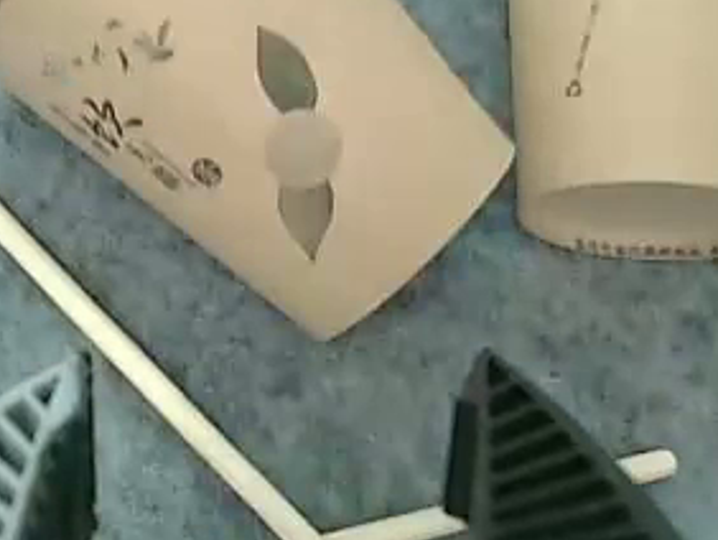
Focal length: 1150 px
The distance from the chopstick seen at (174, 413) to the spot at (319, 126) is 2.4 inches.
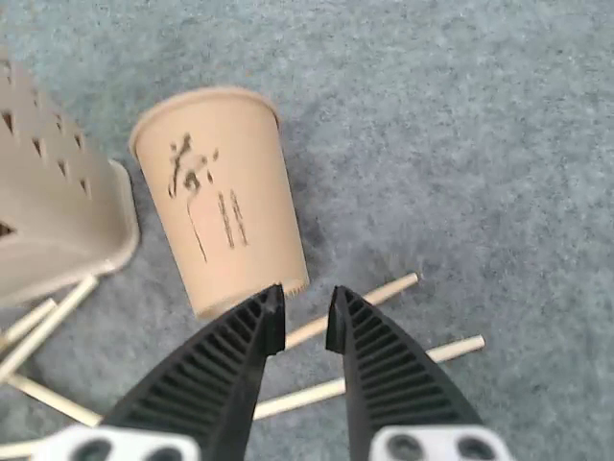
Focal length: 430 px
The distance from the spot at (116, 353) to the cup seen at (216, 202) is 4.0 inches.
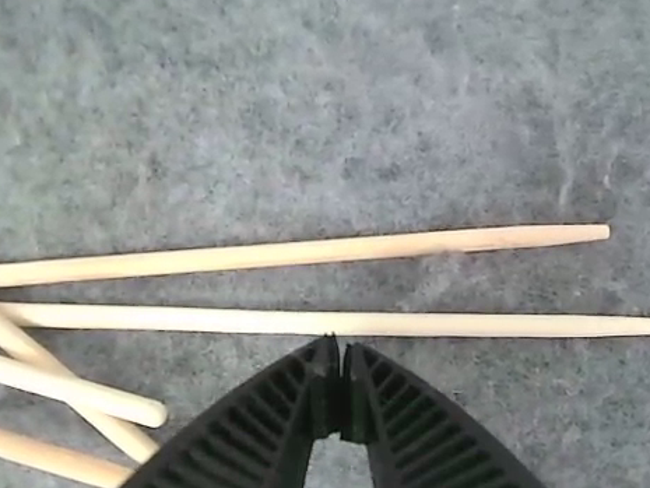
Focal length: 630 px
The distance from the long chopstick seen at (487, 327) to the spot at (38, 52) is 5.1 inches.
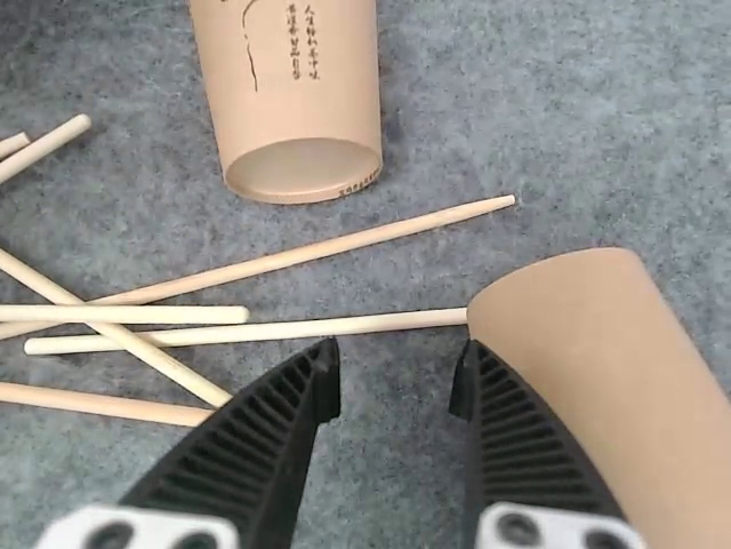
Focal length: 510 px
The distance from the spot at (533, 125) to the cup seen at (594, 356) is 4.5 inches.
